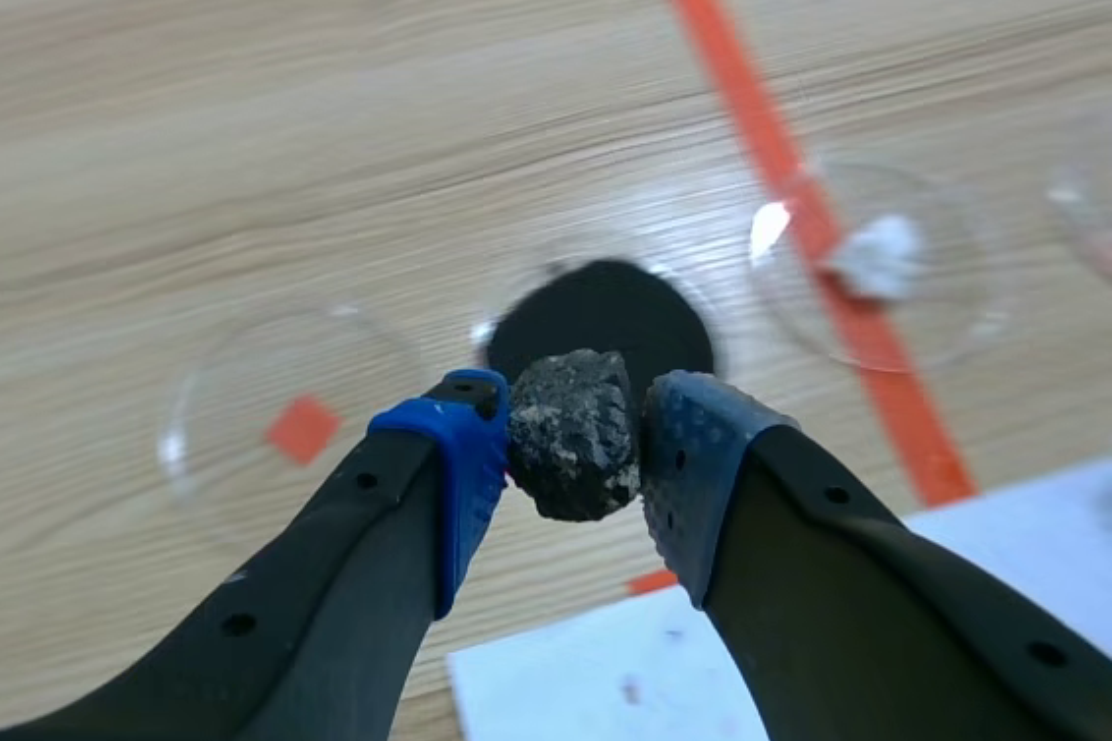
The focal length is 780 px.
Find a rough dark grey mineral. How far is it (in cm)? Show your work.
Location: (572, 409)
Endpoints: (509, 435), (637, 435)
Size in the image = 637 − 509 = 128 px
Real size ≈ 2.2 cm
Depth = focal length × real size / size in the image = 780 × 2.2 / 128 = 13.4 cm
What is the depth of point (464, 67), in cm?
32.6
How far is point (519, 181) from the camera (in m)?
0.303
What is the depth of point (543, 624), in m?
0.239
